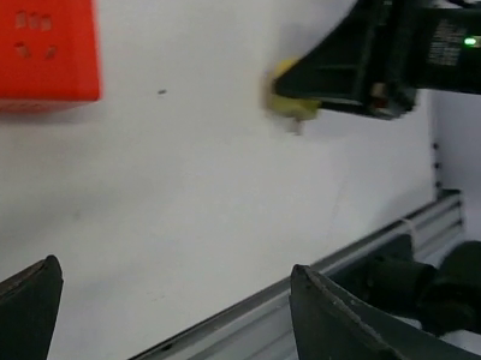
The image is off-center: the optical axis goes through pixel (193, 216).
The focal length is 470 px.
Q1. Along the camera's axes (x right, y down, z forward), how many millimetres is the plug from the gripper's fingertips in x, in y, and in z? Make each value positive if it lies on that axis's positive side of the fingertips.
A1. (-75, -103, 68)

